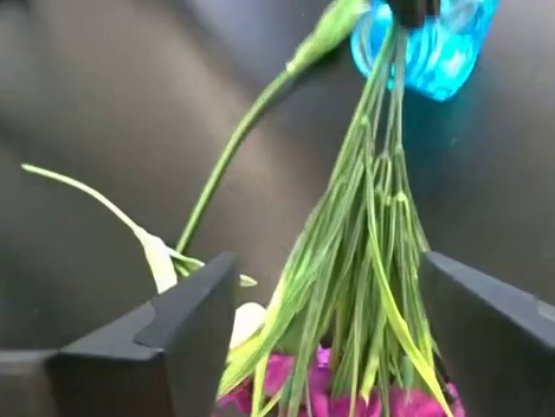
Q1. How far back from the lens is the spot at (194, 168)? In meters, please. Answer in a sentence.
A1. From where the picture was taken, the spot at (194, 168) is about 0.33 meters away.

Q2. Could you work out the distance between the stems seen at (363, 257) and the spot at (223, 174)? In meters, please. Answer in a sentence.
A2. The distance from the stems seen at (363, 257) to the spot at (223, 174) is 0.17 meters.

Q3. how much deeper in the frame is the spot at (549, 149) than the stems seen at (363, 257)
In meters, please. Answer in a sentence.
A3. Compared with the stems seen at (363, 257), the spot at (549, 149) is farther from the lens by 0.05 meters.

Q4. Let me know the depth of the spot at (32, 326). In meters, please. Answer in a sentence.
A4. The spot at (32, 326) is at a depth of 0.34 meters.

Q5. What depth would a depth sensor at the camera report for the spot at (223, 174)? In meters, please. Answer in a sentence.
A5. The spot at (223, 174) is at a depth of 0.32 meters.

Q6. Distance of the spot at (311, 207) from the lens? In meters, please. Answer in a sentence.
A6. The distance between the lens and the spot at (311, 207) is 0.29 meters.

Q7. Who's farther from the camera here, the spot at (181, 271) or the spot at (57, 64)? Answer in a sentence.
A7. Of the spot at (181, 271) and the spot at (57, 64), the camera is farther from the spot at (57, 64).

